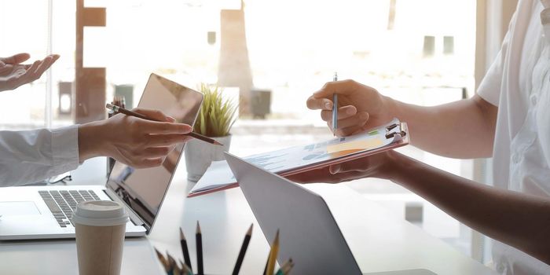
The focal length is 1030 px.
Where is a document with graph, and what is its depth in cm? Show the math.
Position in the image: (309, 156)
Opposite edges: (191, 189), (408, 133)
Apparent size = √((408 − 191)² + (189 − 133)²) = 224 px
Actual size ≈ 31.7 cm
Depth = focal length × actual size ÷ apparent size = 1030 × 31.7 ÷ 224 = 145.8 cm
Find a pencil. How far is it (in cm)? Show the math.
Position in the image: (149, 119)
Opposite edges: (107, 104), (221, 144)
Apparent size = √((221 − 107)² + (144 − 104)²) = 121 px
Actual size ≈ 18.3 cm
Depth = focal length × actual size ÷ apparent size = 1030 × 18.3 ÷ 121 = 155.8 cm
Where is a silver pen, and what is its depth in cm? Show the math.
Position in the image: (335, 107)
Opposite edges: (335, 71), (335, 135)
Apparent size = 135 − 71 = 64 px
Actual size ≈ 10.3 cm
Depth = focal length × actual size ÷ apparent size = 1030 × 10.3 ÷ 64 = 165.8 cm
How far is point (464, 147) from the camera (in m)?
1.977
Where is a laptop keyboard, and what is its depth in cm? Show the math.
Position in the image: (65, 203)
Opposite edges: (48, 207), (98, 196)
Apparent size = √((98 − 48)² + (207 − 196)²) = 51 px
Actual size ≈ 8.7 cm
Depth = focal length × actual size ÷ apparent size = 1030 × 8.7 ÷ 51 = 175.7 cm
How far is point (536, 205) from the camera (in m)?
1.424
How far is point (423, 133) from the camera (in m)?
1.952
